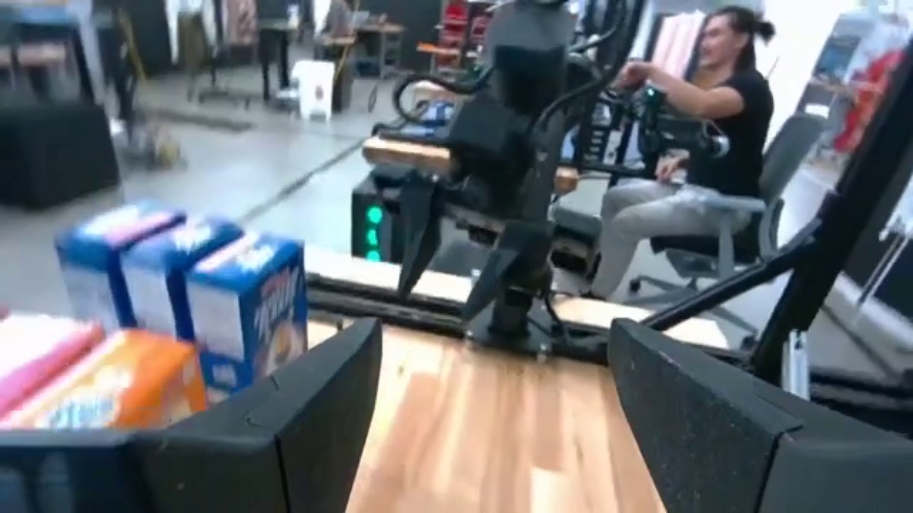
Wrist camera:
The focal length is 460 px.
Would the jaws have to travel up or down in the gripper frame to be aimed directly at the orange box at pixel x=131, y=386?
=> down
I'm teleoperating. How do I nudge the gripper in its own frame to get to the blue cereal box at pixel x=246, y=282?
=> 0.141 m to the left; 0.054 m down; 0.163 m forward
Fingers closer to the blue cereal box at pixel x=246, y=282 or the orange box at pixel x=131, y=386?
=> the orange box
